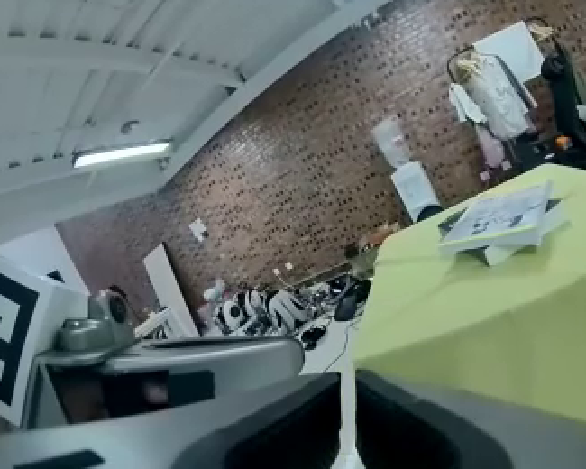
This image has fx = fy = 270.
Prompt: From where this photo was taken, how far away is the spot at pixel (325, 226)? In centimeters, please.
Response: 331.7 centimeters

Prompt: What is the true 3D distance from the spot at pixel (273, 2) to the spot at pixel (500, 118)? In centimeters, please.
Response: 242.6 centimeters

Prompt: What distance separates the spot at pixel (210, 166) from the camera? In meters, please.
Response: 3.823 meters

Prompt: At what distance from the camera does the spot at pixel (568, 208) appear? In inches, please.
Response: 14.1 inches

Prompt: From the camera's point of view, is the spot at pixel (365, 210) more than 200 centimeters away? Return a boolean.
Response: true

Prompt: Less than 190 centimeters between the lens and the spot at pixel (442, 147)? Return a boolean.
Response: false

